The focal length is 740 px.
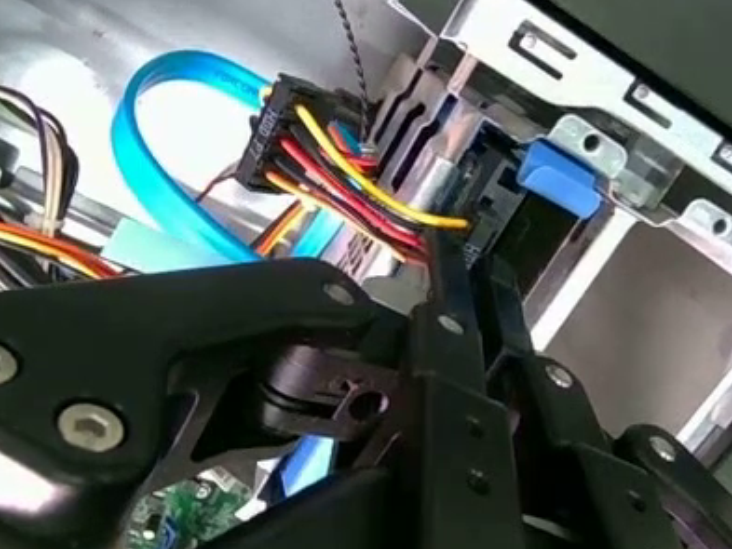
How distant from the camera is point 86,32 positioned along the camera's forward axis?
279mm

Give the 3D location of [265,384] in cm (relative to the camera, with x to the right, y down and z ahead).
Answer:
(-1.5, 1.6, 10.8)

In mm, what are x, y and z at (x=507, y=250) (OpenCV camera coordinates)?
(31, -5, 158)

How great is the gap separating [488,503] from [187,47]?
24.4cm

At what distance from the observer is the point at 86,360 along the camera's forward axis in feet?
0.26

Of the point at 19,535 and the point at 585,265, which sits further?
the point at 585,265

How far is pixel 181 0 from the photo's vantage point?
0.908 ft

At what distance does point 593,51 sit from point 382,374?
6.7cm

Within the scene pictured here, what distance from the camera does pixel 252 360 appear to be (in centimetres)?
10.1

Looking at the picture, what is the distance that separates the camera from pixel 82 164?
0.976 feet

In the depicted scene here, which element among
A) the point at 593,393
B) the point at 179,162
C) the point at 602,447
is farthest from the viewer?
the point at 179,162

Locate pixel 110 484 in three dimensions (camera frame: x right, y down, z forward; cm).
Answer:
(-2.3, 1.9, 6.8)

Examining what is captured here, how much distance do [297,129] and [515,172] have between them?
0.05m

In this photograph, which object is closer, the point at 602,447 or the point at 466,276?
the point at 602,447

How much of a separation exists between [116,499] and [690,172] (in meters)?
0.13

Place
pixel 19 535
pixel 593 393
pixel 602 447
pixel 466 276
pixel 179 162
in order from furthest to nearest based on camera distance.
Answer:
pixel 179 162, pixel 593 393, pixel 466 276, pixel 602 447, pixel 19 535

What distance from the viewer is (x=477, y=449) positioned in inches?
3.45

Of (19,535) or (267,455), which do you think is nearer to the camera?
(19,535)

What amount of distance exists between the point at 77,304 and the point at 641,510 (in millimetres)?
73

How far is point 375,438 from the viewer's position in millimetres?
106

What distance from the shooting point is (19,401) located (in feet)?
0.23

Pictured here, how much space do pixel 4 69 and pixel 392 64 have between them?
0.467 ft

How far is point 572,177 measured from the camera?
145 millimetres
